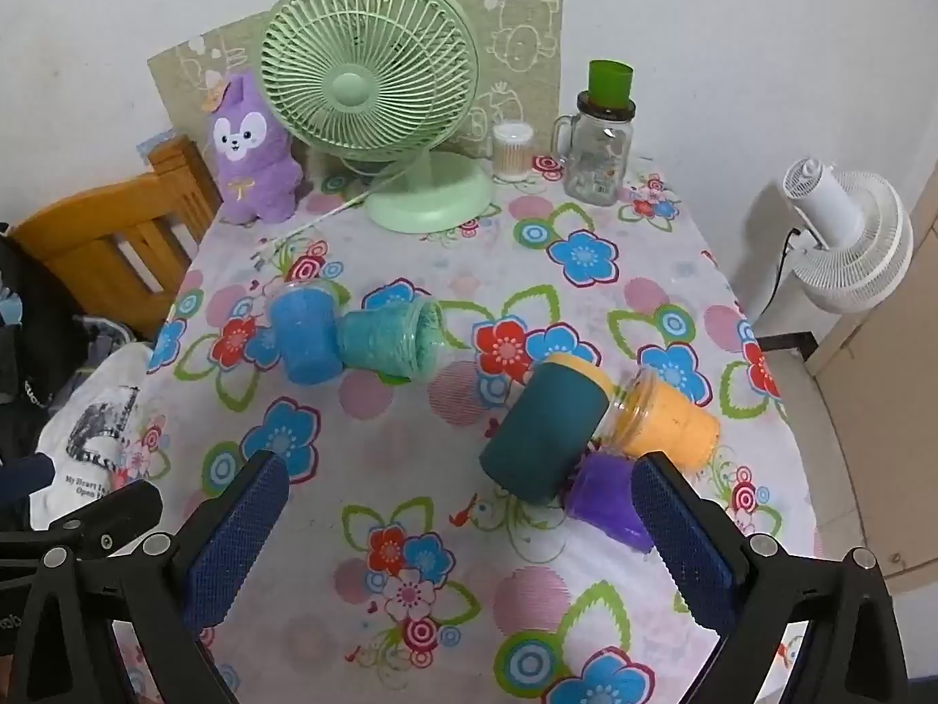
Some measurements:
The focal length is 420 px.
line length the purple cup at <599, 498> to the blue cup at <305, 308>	29.1 cm
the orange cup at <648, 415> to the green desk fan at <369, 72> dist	34.8 cm
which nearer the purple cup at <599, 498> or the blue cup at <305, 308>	The purple cup
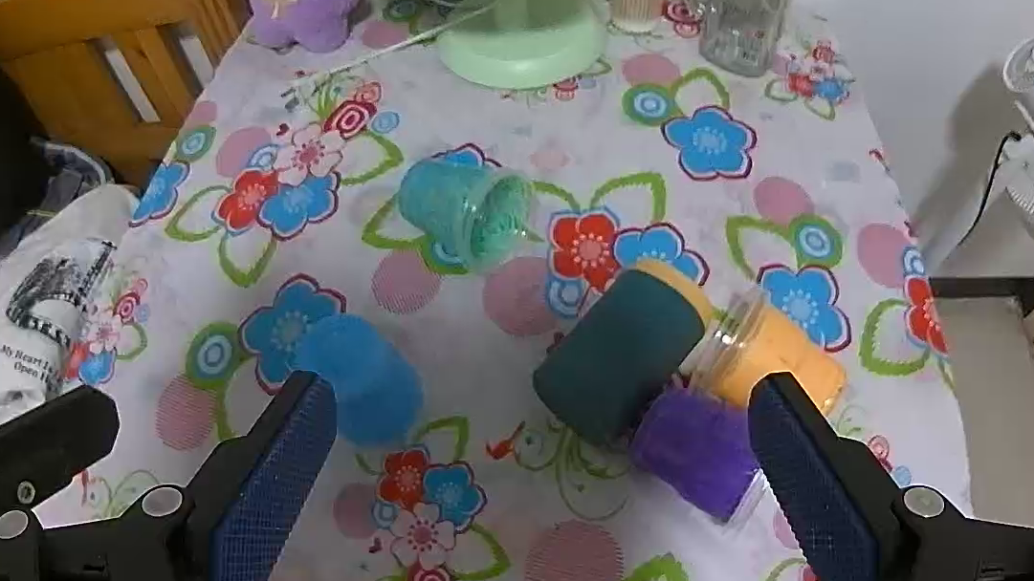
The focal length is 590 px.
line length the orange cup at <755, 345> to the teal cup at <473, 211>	19.2 cm
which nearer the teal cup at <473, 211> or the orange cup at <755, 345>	The orange cup
